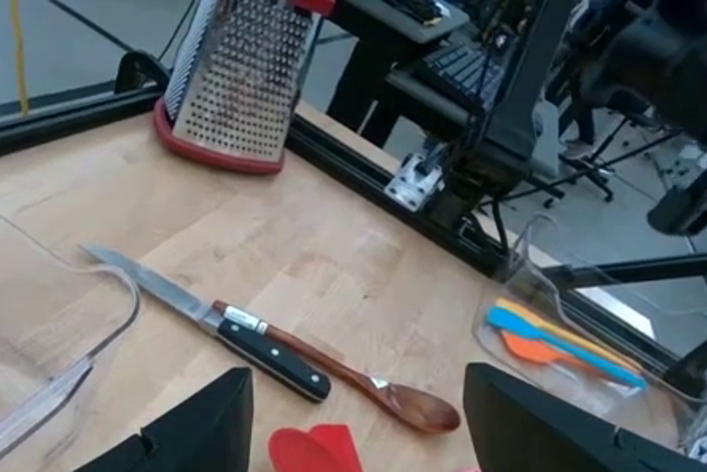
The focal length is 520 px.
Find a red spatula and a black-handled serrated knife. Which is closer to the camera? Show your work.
Red spatula: pixel (311, 471), depth ≈ 32.0 cm
Black-handled serrated knife: pixel (250, 345), depth ≈ 39.2 cm
Comparison: 32.0 < 39.2
Closer to the camera: red spatula
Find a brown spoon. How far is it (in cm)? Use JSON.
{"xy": [421, 409], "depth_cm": 42.5}
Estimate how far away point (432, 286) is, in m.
0.588
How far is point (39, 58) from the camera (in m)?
2.354
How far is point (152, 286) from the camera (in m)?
0.404
